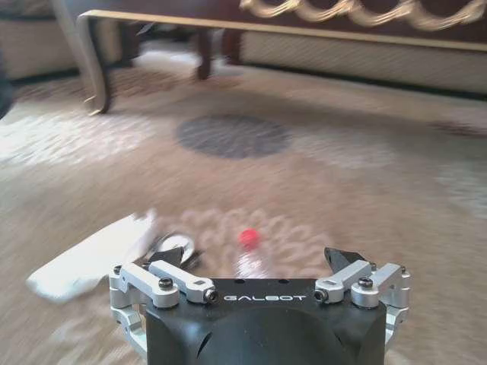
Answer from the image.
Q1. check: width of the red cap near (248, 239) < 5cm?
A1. Yes

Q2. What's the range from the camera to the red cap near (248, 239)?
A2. The red cap near (248, 239) appears at a camera distance of 47.5cm.

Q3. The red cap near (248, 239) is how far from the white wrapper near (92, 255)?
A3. The segment joining the white wrapper near (92, 255) and the red cap near (248, 239) has a length of 24.6cm.

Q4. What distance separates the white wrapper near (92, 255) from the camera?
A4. The z-distance from the camera to the white wrapper near (92, 255) is 46.3cm.

